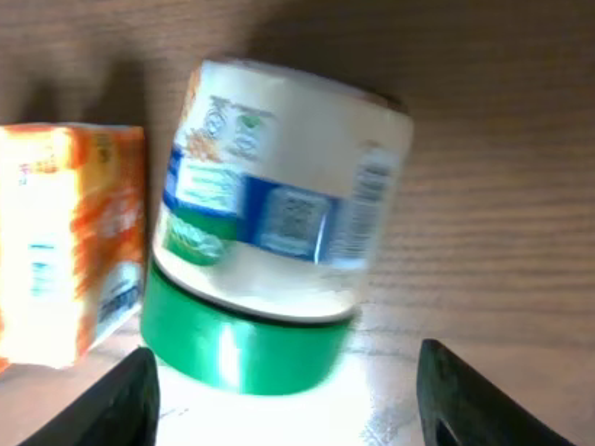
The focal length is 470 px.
Printing this photo line by line beginning at the top, would the small orange tissue packet at (68, 166) start printing later than the green lid?
=> no
If this photo were rotated 180 degrees, which side would the small orange tissue packet at (68, 166) be on, right or left?
=> right
Imagine a barrier running down the left edge of the frame. Which would be nearer to it sideways, the green lid or the small orange tissue packet at (68, 166)?
=> the small orange tissue packet
